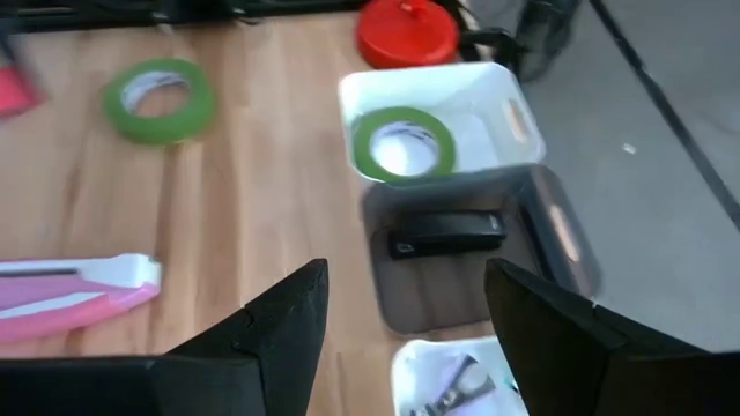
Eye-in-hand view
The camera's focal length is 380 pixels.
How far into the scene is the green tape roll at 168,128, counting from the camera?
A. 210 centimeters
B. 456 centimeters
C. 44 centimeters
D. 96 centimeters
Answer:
C
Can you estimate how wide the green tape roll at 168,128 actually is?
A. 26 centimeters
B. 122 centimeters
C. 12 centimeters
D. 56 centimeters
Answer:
C
